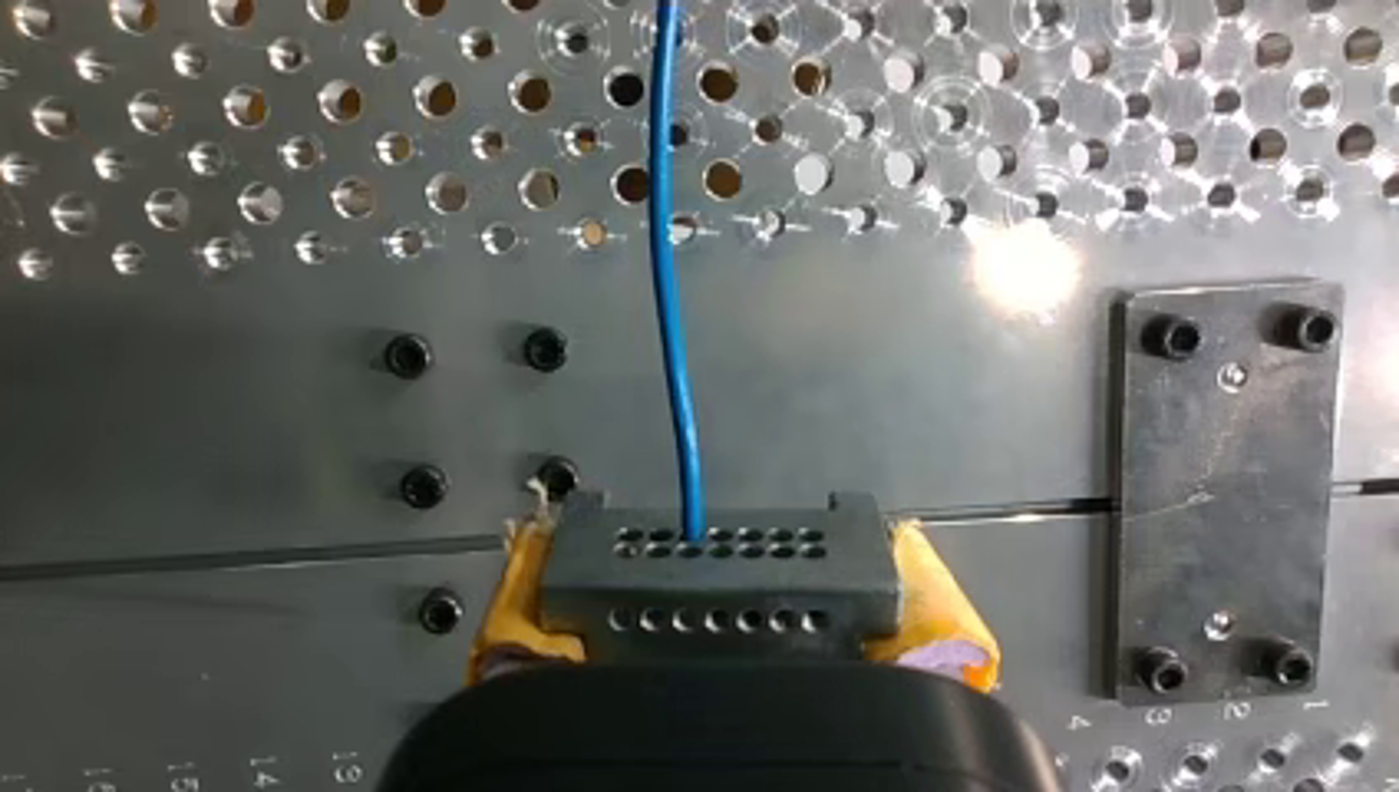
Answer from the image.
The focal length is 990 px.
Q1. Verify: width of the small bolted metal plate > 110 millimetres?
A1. nope

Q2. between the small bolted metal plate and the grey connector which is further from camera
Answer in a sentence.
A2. Checking the small bolted metal plate against the grey connector, the farther from the camera turns out to be the small bolted metal plate.

